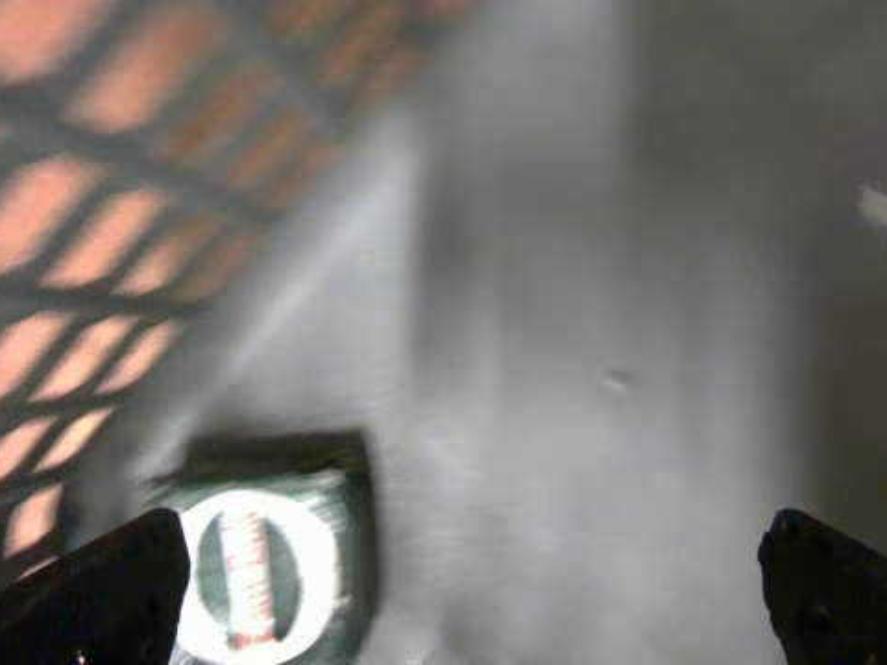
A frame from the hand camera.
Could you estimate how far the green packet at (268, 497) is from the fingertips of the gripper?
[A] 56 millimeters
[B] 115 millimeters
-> B
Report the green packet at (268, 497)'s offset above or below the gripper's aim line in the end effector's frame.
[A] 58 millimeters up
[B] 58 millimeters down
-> B
